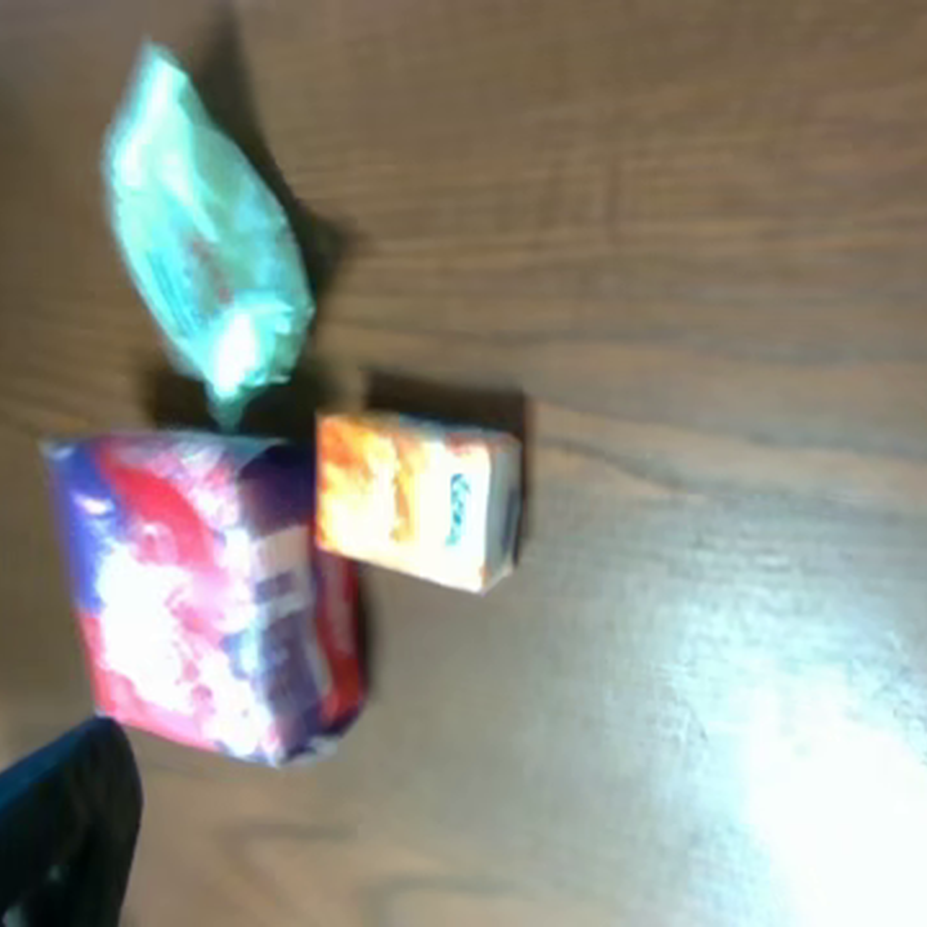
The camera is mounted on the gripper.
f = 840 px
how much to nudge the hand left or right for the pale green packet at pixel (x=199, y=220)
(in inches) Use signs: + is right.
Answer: -4.7
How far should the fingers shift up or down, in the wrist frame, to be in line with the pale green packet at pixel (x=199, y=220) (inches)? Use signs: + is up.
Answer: +0.9
